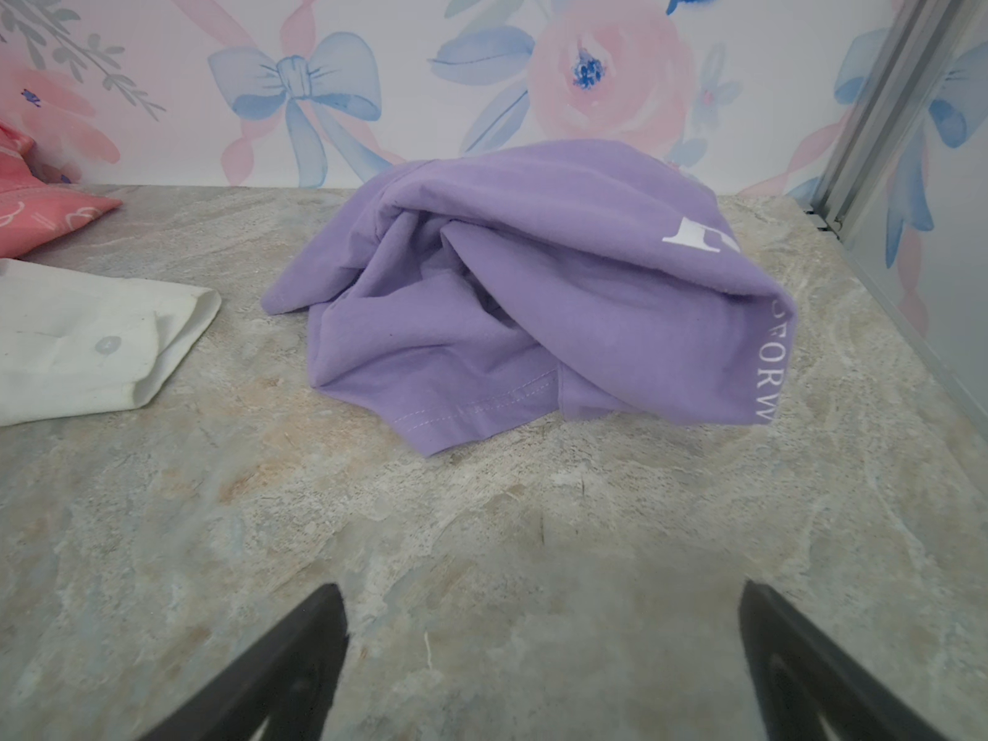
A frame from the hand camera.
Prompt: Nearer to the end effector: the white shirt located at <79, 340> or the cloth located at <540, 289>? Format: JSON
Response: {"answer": "cloth"}

